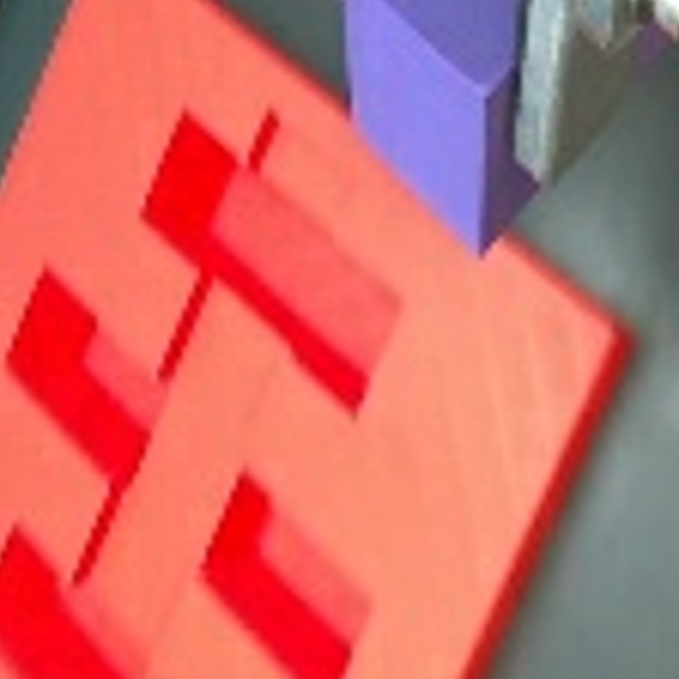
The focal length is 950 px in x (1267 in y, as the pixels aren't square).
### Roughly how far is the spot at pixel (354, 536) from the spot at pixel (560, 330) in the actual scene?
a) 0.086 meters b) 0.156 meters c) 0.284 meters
a

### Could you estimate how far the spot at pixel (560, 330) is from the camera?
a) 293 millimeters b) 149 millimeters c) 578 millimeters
a

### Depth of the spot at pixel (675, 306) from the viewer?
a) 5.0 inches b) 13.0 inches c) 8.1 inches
b

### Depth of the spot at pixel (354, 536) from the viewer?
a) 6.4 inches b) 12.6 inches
b

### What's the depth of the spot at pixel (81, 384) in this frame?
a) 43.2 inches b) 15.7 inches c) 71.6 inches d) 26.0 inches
b

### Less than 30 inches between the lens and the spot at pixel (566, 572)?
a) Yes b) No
a

